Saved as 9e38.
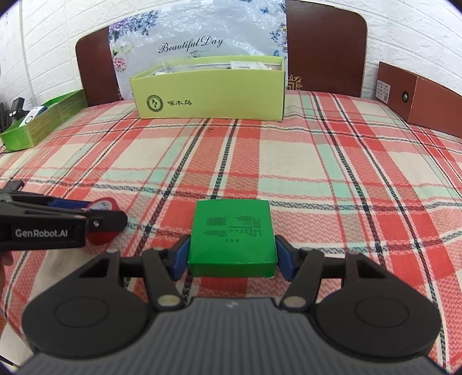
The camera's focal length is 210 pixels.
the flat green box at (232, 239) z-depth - 5.1 inches
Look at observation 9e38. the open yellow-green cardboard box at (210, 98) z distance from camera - 13.0 inches
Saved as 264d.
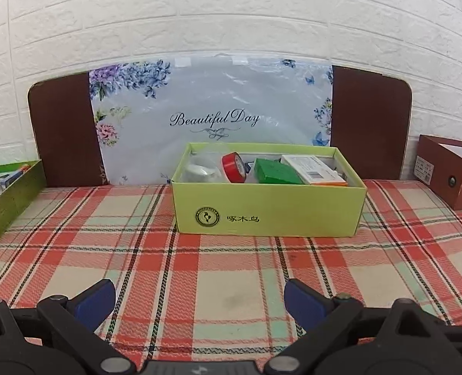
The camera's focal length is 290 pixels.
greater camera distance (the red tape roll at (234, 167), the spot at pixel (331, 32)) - The spot at pixel (331, 32)
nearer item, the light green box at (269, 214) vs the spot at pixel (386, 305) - The spot at pixel (386, 305)
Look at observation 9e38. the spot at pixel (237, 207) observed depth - 5.9 inches
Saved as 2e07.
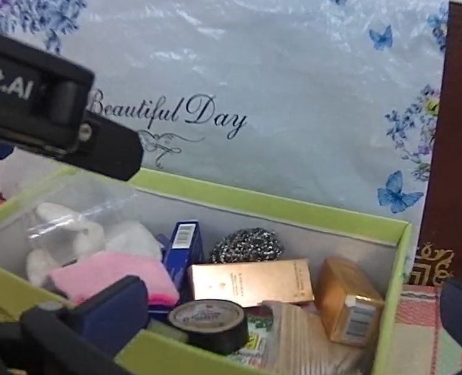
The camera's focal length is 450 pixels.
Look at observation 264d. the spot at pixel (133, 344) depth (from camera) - 9.7 inches
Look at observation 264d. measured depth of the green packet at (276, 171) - 16.2 inches
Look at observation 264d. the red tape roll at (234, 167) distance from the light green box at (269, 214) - 3.2 inches
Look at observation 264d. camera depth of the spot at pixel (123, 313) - 11.1 inches
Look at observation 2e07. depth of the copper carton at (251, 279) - 11.4 inches
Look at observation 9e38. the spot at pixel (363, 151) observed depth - 10.4 inches
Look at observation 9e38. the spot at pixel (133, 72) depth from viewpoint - 19.6 inches
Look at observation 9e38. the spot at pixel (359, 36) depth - 14.2 inches
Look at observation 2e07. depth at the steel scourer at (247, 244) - 12.7 inches
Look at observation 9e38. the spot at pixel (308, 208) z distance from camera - 7.5 inches
